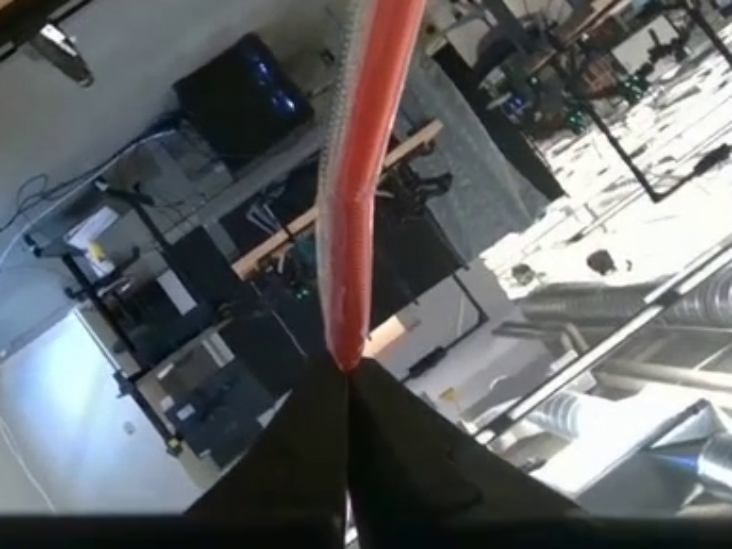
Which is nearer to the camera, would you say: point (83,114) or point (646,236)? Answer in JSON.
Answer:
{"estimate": "point (83,114)"}
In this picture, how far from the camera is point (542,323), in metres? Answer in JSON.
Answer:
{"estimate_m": 3.90}
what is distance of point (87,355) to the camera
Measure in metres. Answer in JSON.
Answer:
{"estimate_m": 4.29}
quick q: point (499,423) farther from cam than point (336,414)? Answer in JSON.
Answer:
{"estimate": true}
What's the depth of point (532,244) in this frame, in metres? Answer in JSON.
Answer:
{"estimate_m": 4.07}
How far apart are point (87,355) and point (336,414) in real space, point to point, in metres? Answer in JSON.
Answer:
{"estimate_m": 4.73}
